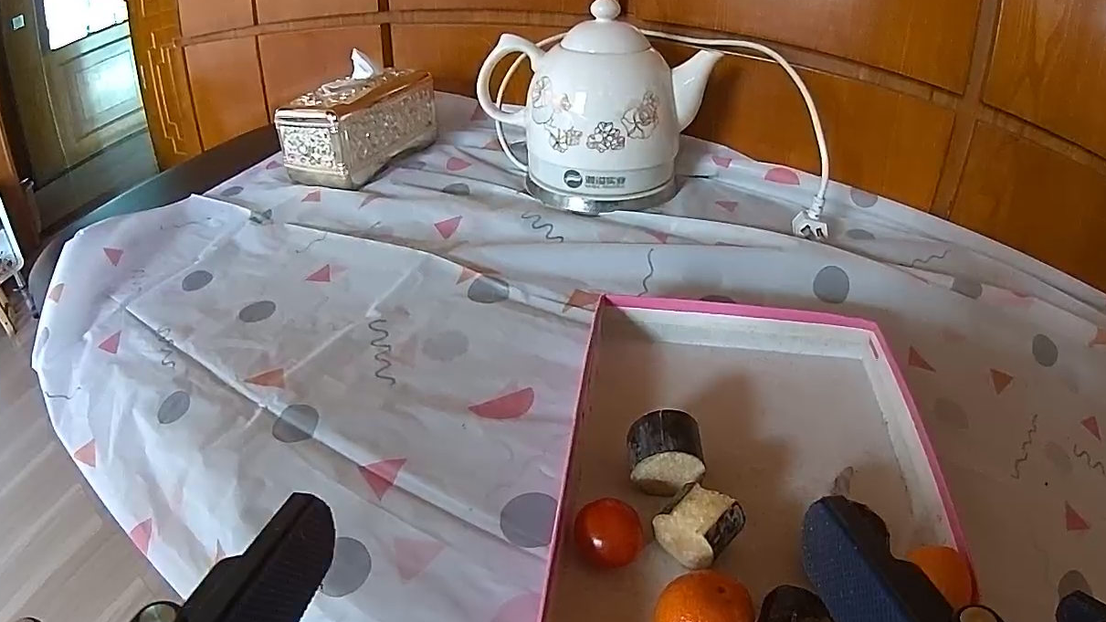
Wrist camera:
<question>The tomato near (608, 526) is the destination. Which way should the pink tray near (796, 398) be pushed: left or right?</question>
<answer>left</answer>
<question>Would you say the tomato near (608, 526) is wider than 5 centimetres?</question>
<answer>nope</answer>
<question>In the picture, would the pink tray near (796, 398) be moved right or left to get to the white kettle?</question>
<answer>left</answer>
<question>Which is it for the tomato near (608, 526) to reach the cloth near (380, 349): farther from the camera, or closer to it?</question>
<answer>farther</answer>
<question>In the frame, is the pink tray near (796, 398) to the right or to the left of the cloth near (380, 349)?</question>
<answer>right</answer>
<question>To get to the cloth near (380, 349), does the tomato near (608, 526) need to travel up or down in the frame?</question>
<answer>up</answer>
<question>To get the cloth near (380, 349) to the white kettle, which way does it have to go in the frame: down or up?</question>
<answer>up</answer>
